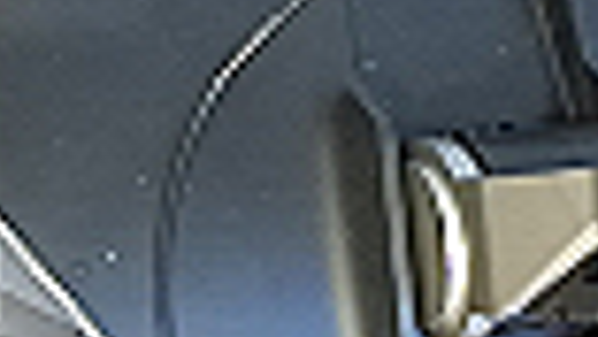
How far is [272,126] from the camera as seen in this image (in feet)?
1.466

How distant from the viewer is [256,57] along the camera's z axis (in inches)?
17.87

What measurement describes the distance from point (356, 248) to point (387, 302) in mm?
38

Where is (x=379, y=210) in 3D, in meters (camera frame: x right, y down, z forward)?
(0.050, 0.026, 0.422)

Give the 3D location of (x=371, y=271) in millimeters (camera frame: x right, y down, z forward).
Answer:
(46, 64, 428)

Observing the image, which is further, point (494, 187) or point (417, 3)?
point (417, 3)

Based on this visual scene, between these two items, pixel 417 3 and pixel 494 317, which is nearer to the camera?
pixel 494 317

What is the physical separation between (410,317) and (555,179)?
0.486ft

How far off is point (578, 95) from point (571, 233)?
0.261 m

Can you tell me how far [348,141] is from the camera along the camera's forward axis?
449mm

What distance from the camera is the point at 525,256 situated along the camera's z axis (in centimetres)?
32.5

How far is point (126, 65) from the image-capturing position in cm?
43.3

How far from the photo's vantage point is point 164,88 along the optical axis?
43.6cm

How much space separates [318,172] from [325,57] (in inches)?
3.14

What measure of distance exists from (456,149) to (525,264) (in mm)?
94

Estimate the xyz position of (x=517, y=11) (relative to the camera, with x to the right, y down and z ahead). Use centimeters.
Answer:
(18.1, -13.1, 55.0)

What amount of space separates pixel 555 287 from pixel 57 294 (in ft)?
0.872

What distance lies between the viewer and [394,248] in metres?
0.410

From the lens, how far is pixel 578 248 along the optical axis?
0.989 feet

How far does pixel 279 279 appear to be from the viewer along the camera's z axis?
0.429 m
